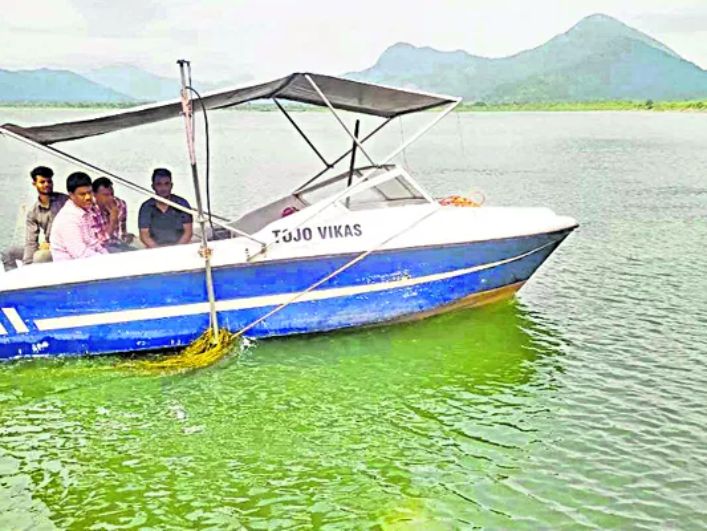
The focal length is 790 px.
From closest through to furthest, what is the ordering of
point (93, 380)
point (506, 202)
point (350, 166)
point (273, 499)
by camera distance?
point (273, 499) < point (93, 380) < point (350, 166) < point (506, 202)

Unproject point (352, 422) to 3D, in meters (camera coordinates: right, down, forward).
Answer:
(-0.01, 1.47, 7.42)

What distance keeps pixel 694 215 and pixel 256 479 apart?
1566cm

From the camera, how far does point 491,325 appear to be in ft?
33.2

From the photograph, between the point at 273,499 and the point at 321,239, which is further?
the point at 321,239

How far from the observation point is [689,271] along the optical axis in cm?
1294

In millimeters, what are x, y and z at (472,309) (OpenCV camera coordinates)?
(1551, 577, 10248)

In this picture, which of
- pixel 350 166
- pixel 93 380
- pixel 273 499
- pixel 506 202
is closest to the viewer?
pixel 273 499

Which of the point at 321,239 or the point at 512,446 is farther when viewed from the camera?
the point at 321,239

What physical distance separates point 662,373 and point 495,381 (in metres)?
1.82

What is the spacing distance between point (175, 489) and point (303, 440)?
1258mm

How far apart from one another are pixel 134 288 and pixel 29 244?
5.31ft

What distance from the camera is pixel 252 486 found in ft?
20.3

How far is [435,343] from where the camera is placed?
946cm

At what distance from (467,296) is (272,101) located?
360cm

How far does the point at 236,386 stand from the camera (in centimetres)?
826

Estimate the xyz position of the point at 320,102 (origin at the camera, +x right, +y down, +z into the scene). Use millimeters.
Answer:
(-433, -2126, 10361)

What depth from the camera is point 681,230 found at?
55.2 ft

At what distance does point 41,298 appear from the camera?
850 cm

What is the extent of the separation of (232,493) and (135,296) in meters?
3.26

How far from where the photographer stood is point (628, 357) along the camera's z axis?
8.96 metres

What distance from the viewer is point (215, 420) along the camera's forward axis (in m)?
7.43

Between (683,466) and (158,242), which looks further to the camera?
(158,242)
